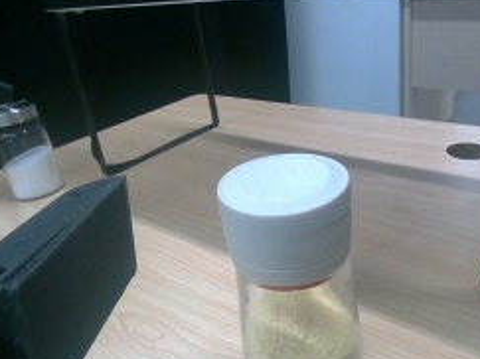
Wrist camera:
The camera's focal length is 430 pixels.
### If the shiny metal lid and the white cap seen at (285,192) swapped places, would the shiny metal lid end up closer to the camera than it is now?
Yes

### Which side of the white cap seen at (285,192), right or left in the camera view, faces away from the shiny metal lid?
Right

### In 'the white cap seen at (285,192) is ___ the camera than the shiny metal lid', which phrase, farther from or closer to, would make the sentence right?
Closer to

### From the camera's view, is the claim 'the white cap seen at (285,192) is not left of the shiny metal lid' mistaken?
No

